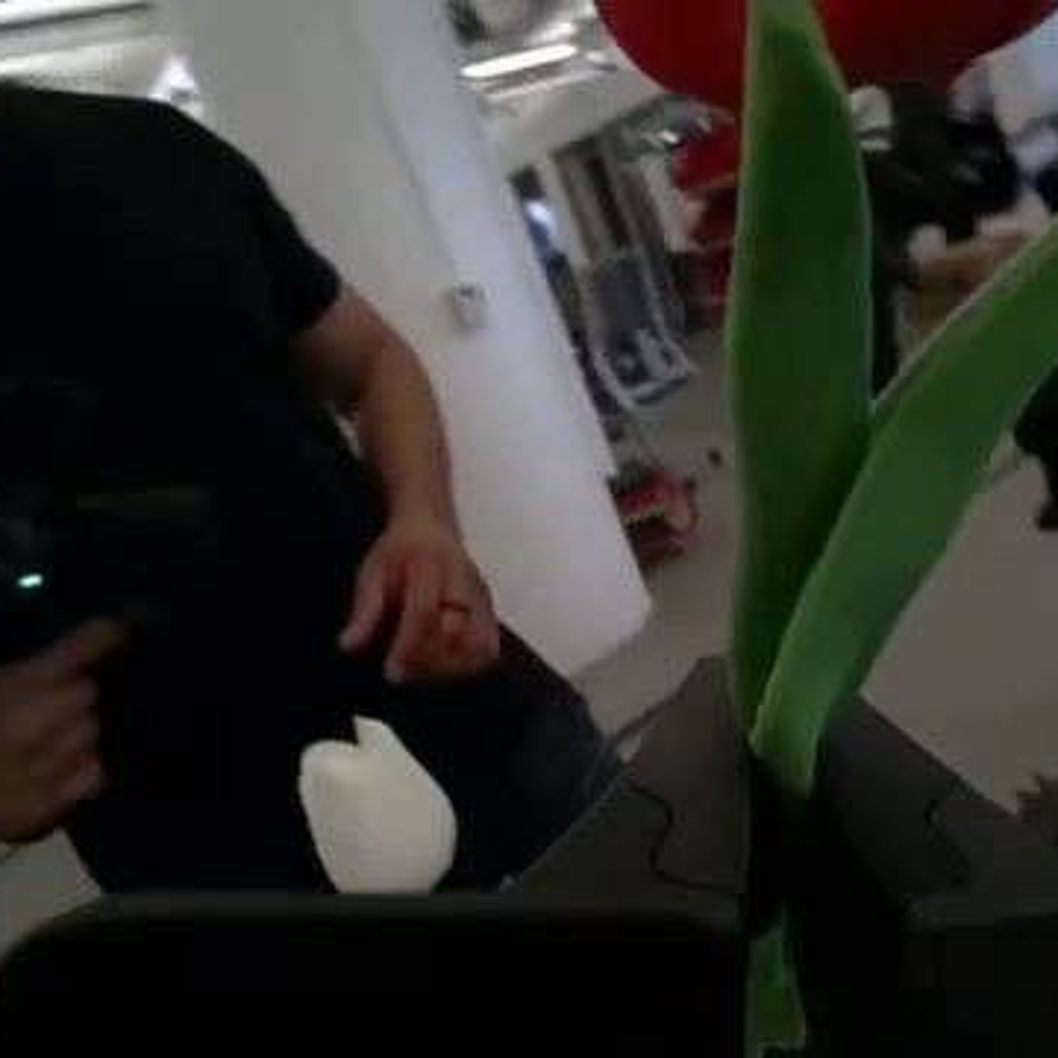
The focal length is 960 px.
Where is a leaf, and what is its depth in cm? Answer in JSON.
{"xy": [941, 474], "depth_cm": 7.9}
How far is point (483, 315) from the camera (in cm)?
266.6
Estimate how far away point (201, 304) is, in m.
0.604
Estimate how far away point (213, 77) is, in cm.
237.4
